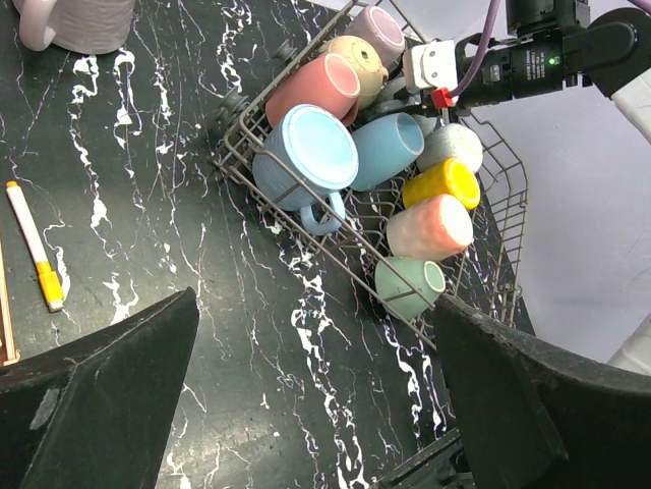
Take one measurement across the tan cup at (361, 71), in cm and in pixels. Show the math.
Physical size ≈ 8.8 cm
Opposite edges: (338, 37), (377, 94)
Size in the image = sqrt((377 - 338)^2 + (94 - 37)^2) = 69 px
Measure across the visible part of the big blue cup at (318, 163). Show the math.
Physical size ≈ 11.6 cm
Opposite edges: (282, 208), (346, 130)
Size in the image = sqrt((346 - 282)^2 + (208 - 130)^2) = 101 px
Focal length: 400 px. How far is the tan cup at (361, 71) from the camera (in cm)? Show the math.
Depth = focal length * physical size / size in the image = 400 * 8.8 / 69 = 51.0 cm
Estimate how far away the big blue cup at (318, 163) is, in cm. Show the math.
Depth = focal length * physical size / size in the image = 400 * 11.6 / 101 = 45.9 cm
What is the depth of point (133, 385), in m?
0.098
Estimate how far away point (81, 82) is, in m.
0.393
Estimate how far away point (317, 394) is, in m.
0.447
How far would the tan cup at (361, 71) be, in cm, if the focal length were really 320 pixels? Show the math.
Depth = focal length * physical size / size in the image = 320 * 8.8 / 69 = 40.8 cm
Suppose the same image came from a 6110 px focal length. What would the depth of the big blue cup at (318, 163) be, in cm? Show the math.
Depth = focal length * physical size / size in the image = 6110 * 11.6 / 101 = 701.7 cm
